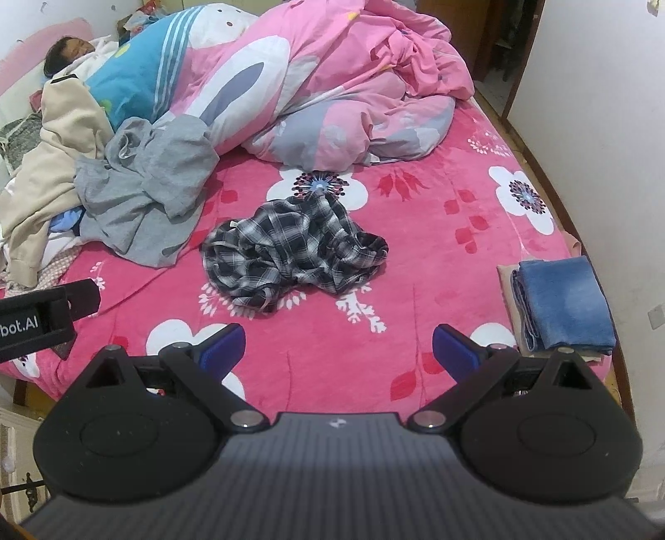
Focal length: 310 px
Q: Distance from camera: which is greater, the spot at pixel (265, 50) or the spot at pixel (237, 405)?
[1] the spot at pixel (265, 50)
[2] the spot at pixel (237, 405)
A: [1]
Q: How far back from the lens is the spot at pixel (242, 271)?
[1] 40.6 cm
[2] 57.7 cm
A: [2]
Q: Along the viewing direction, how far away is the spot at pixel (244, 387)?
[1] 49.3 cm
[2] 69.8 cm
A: [1]
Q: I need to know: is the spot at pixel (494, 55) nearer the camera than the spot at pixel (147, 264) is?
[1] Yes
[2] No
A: [2]
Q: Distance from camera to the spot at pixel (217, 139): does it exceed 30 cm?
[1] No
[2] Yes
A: [2]
